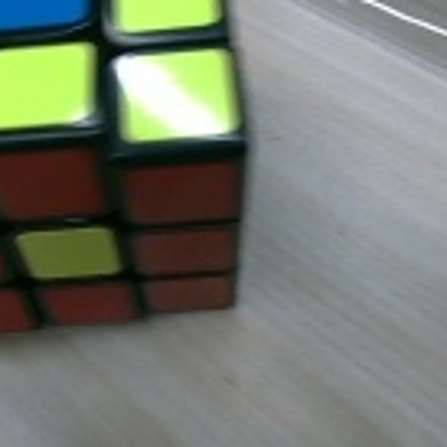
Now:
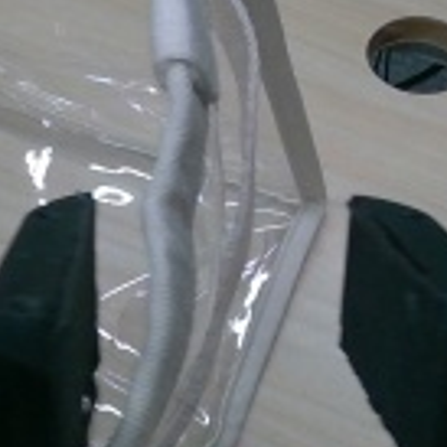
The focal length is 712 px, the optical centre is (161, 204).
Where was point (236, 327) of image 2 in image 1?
out of view
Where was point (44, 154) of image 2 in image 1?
out of view
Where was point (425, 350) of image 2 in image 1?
on the gripper
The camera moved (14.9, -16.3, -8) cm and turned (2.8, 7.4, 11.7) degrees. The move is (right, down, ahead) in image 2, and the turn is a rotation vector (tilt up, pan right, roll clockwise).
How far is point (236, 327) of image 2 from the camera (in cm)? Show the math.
Match in image 1: out of view, so can't triangulate
Estimated depth ≈ 27.8 cm
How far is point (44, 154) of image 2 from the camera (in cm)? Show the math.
Match in image 1: out of view, so can't triangulate
Estimated depth ≈ 33.7 cm
